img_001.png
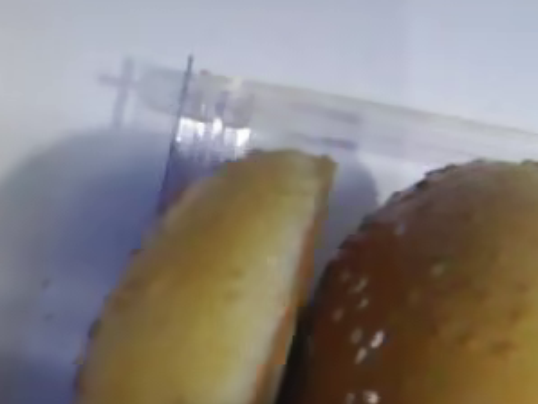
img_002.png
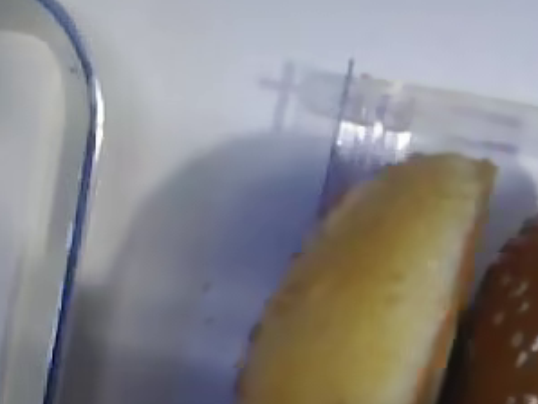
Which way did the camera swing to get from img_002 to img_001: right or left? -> Right
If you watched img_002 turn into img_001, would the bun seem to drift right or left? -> Left
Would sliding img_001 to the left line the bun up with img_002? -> No
